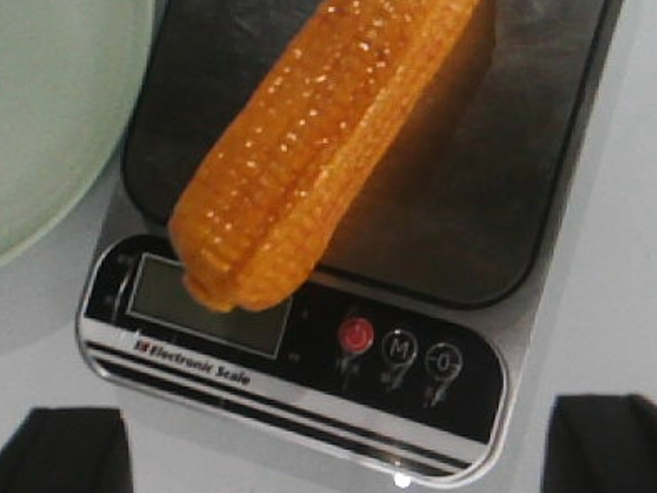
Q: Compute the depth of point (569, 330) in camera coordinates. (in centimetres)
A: 27.7 cm
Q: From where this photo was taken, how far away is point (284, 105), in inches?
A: 8.7 in
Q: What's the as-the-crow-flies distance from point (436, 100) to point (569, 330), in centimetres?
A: 9.0 cm
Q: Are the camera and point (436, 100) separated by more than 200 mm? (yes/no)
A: yes
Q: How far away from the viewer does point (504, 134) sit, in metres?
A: 0.250 m
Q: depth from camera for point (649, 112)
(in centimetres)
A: 27.9 cm
